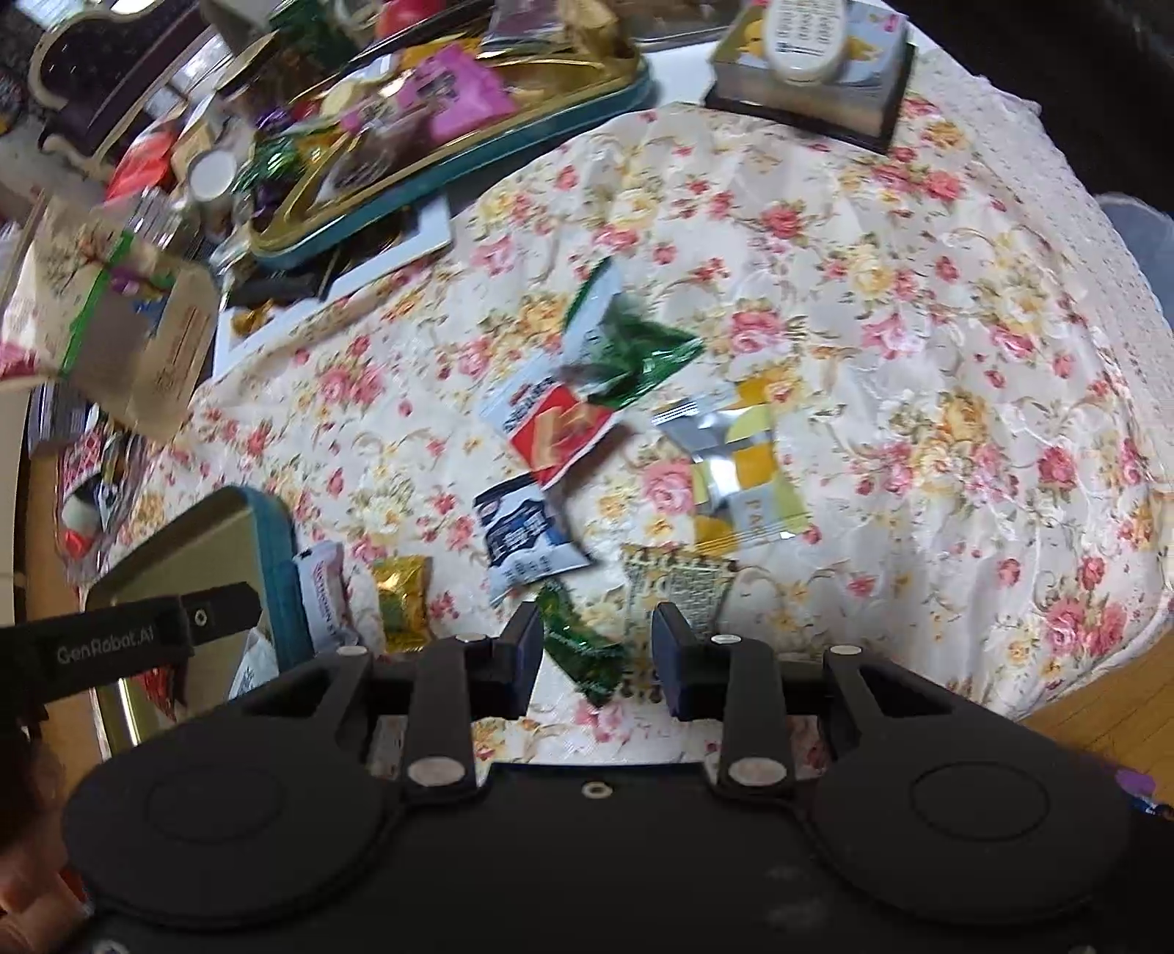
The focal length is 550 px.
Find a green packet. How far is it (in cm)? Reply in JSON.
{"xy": [617, 356], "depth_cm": 24.5}
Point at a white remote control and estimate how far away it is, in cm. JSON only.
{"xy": [805, 34], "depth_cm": 21.9}
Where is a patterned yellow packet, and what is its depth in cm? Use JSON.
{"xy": [401, 577], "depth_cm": 26.9}
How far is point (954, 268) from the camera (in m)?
0.24
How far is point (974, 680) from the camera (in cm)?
19.4
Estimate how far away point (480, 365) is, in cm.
29.5
